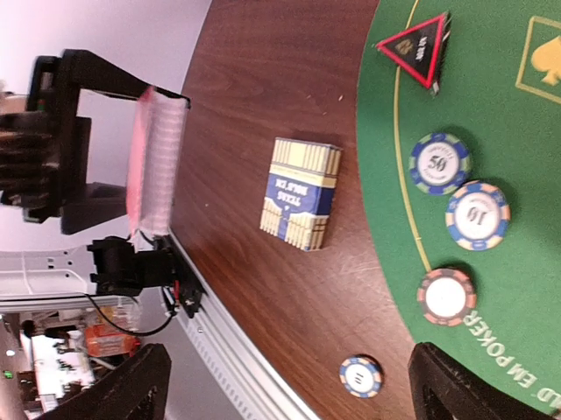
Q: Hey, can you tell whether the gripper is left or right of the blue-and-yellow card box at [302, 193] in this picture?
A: left
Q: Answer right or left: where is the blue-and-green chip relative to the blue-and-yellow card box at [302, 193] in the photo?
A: right
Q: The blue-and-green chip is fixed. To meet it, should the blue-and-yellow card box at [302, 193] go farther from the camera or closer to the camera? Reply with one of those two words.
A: closer
